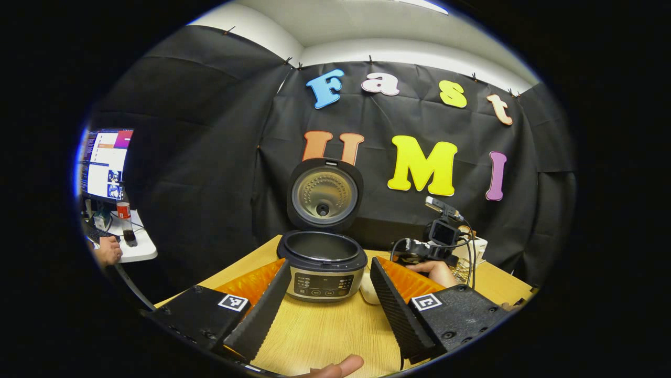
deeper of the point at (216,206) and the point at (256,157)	the point at (256,157)
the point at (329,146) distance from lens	0.809m
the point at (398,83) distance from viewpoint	0.714m
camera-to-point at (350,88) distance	0.796m
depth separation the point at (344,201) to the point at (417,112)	0.194m
